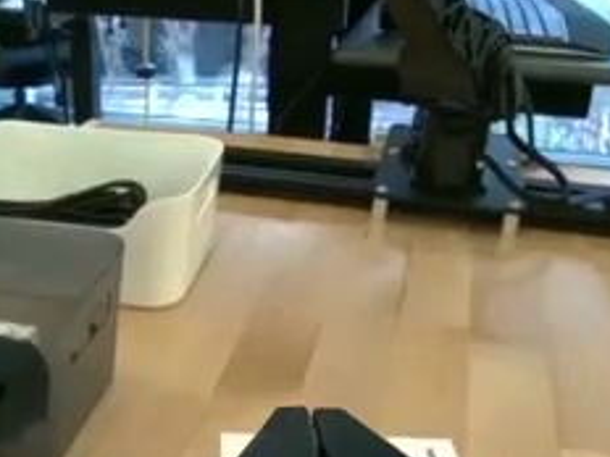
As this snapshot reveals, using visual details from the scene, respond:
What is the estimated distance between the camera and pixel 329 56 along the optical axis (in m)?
1.044

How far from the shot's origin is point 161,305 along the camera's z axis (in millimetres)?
564

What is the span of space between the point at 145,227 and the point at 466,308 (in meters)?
0.226

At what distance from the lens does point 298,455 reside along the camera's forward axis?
0.288 feet

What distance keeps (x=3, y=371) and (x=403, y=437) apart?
267mm

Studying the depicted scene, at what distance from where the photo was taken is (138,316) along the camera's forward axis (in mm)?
554

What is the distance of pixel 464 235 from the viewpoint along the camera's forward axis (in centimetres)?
71.3

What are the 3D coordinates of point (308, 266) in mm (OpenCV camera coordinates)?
(1, 29, 641)

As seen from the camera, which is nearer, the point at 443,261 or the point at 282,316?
the point at 282,316

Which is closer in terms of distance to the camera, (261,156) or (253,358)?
(253,358)

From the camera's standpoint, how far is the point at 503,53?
2.272ft

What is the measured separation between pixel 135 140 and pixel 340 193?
0.198m

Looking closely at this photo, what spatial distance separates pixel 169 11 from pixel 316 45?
0.188 m

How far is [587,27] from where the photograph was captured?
1.152 meters

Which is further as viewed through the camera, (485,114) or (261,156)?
(261,156)

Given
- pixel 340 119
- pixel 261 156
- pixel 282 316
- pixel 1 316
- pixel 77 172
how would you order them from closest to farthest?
pixel 1 316 → pixel 282 316 → pixel 77 172 → pixel 261 156 → pixel 340 119

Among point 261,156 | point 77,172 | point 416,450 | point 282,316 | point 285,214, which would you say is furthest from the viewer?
point 261,156

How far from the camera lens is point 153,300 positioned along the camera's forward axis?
0.558 m

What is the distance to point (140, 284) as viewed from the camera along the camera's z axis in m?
0.550

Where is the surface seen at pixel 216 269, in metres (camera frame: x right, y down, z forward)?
(-0.066, 0.030, 0.626)

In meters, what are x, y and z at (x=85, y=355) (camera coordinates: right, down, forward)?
(-0.111, 0.064, 0.416)

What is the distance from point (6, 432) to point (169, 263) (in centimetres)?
31.2

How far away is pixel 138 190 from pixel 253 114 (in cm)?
50.5
